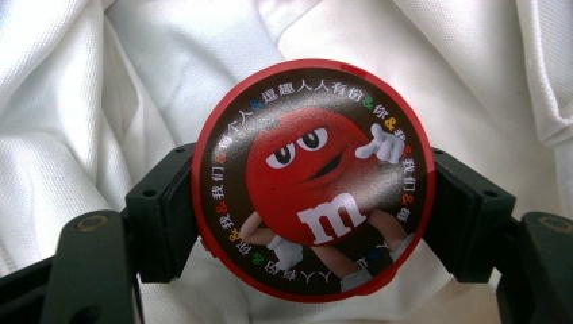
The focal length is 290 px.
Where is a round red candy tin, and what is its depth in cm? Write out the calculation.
Pixel: (312, 165)
Endpoints: (192, 180), (433, 180)
Span in the image = 433 - 192 = 241 px
True span: about 5.6 cm
Distance = focal length * true span / span in the image = 290 * 5.6 / 241 = 6.7 cm
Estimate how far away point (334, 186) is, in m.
0.066
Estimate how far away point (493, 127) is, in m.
0.139
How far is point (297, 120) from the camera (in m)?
0.066
